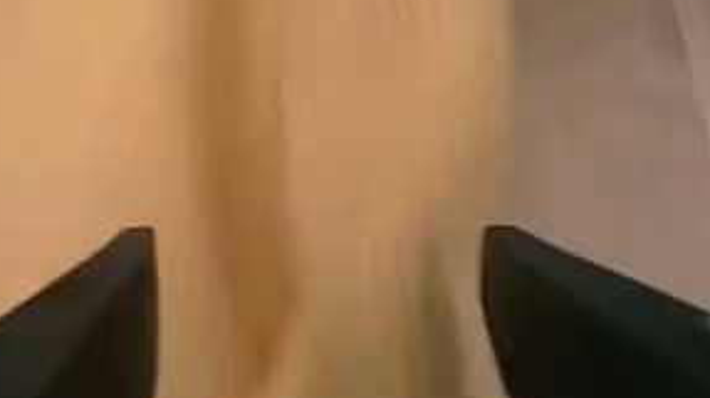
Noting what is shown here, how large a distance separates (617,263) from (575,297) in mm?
109

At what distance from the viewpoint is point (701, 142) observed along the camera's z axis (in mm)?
204

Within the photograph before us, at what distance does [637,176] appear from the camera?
0.198m

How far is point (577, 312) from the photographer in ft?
0.279

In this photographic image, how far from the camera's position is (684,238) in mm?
194

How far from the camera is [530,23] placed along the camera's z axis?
0.212m

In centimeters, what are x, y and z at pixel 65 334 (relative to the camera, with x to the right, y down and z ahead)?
(-2.7, 1.3, 7.2)

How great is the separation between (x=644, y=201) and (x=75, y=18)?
136mm

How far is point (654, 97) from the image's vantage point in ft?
0.678

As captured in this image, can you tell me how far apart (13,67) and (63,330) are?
0.109 metres

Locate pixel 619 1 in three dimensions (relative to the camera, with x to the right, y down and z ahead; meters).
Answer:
(0.068, -0.052, 0.217)

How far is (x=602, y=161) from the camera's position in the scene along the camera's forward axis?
0.199m

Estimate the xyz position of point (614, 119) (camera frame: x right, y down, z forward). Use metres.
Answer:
(0.062, -0.020, 0.203)

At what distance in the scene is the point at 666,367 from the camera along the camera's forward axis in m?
0.072

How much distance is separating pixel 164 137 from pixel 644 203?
4.40 inches

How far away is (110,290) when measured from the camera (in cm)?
8.1

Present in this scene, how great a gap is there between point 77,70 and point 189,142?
0.031m
